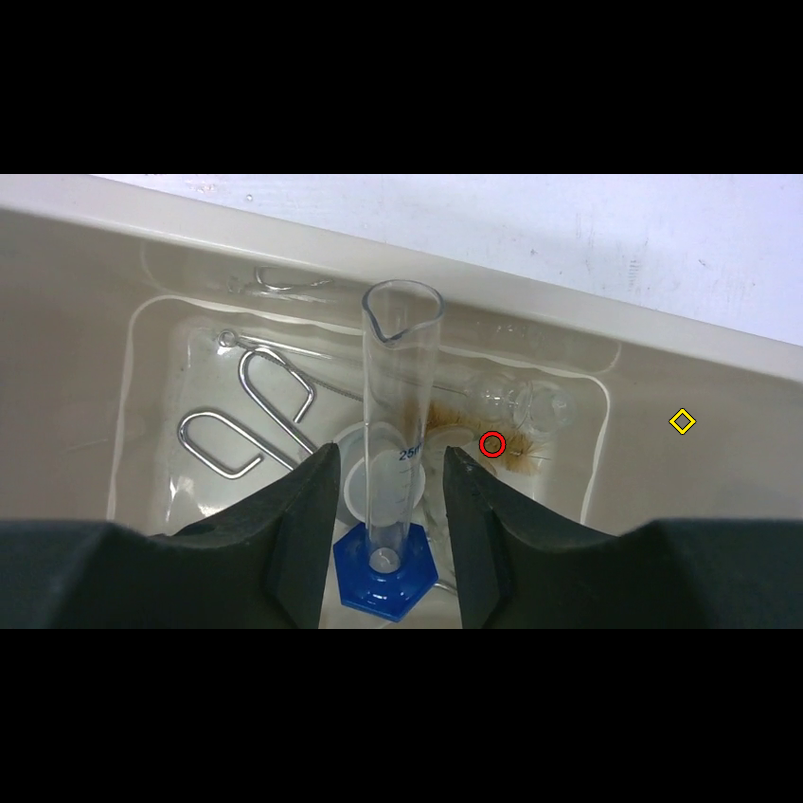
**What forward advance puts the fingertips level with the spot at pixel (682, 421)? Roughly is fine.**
3 centimeters.

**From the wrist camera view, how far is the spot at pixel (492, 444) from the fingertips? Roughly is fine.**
13 centimeters.

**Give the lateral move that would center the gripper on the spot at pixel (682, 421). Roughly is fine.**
14 centimeters to the right.

